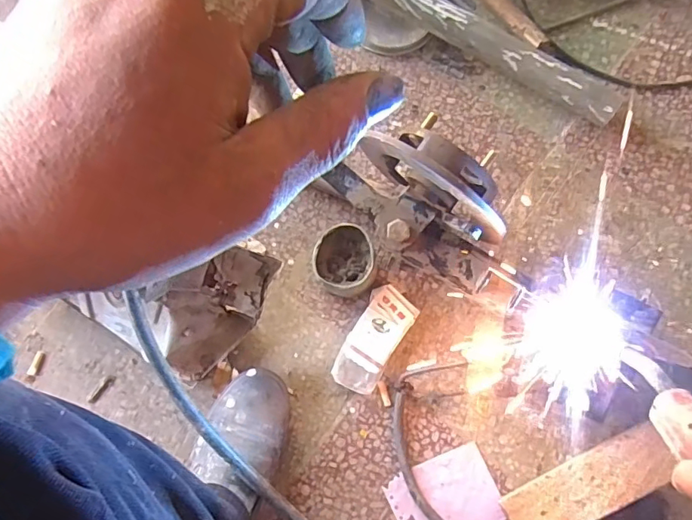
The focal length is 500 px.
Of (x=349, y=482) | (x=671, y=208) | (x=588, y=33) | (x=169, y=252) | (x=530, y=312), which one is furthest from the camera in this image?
(x=588, y=33)

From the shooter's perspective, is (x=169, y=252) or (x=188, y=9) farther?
(x=169, y=252)

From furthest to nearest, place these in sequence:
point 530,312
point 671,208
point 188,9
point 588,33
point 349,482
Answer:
1. point 588,33
2. point 671,208
3. point 349,482
4. point 530,312
5. point 188,9

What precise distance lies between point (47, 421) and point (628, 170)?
74.3cm

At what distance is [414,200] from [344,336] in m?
0.219

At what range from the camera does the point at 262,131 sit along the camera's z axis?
0.491 ft

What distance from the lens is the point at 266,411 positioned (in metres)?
0.620

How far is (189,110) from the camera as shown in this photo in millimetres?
129

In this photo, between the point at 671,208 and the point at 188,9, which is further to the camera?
the point at 671,208

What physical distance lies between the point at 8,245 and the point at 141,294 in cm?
44.9

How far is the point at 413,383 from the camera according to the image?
65.2cm

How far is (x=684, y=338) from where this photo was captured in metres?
0.649

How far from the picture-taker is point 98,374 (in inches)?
26.76

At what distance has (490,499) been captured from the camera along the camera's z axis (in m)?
0.609

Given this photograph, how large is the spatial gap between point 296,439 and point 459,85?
560 millimetres

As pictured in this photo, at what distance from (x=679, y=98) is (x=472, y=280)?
1.518 feet

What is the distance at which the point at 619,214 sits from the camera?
694 millimetres

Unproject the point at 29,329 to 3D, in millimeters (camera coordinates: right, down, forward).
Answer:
(-439, 97, 697)

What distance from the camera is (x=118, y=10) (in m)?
0.120

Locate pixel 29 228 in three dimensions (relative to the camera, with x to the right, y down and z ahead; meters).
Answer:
(-0.080, -0.008, 0.126)

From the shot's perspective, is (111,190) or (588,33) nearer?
(111,190)

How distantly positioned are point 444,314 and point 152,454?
401mm

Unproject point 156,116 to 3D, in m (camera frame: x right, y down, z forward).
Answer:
(-0.047, -0.036, 0.126)
